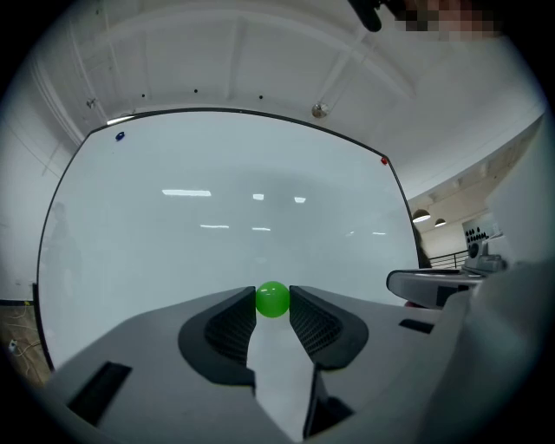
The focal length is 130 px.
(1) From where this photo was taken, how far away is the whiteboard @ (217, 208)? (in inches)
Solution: 7.5in
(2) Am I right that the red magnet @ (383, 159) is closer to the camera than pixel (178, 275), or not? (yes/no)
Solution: no
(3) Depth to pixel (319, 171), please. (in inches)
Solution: 10.5in
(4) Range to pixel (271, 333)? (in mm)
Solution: 152mm
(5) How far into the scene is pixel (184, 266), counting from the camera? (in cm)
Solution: 15.4cm
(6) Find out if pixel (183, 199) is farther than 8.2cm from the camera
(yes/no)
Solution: yes
